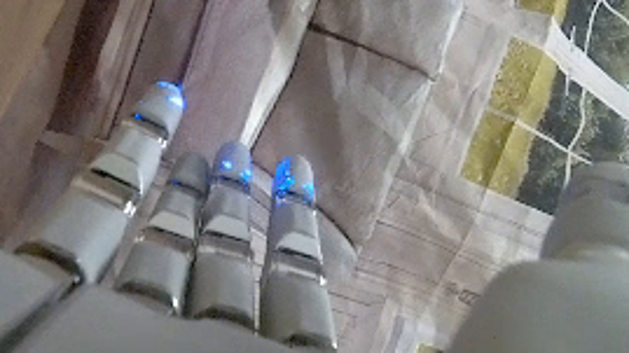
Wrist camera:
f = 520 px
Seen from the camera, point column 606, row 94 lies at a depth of 658mm.
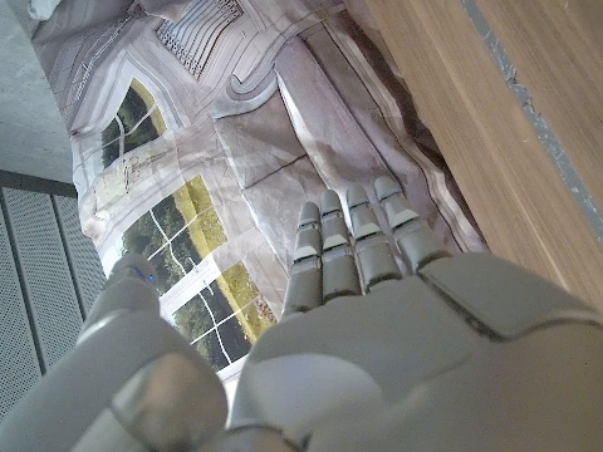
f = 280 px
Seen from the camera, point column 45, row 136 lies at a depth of 1223mm.
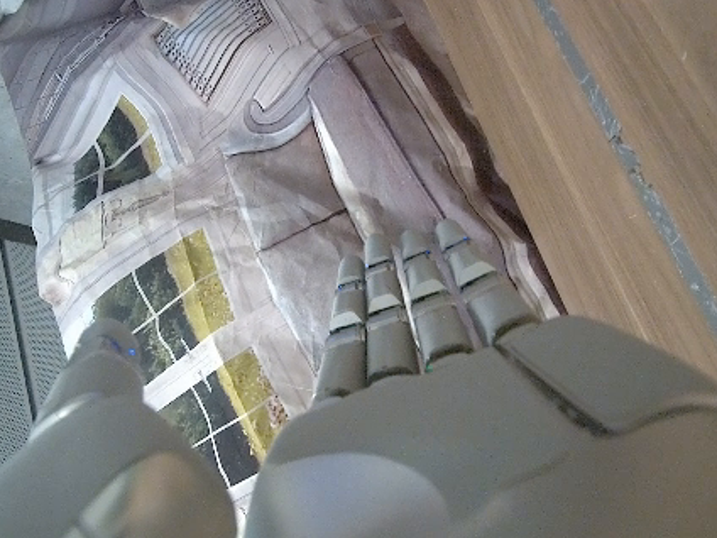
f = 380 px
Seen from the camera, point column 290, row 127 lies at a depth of 630mm.
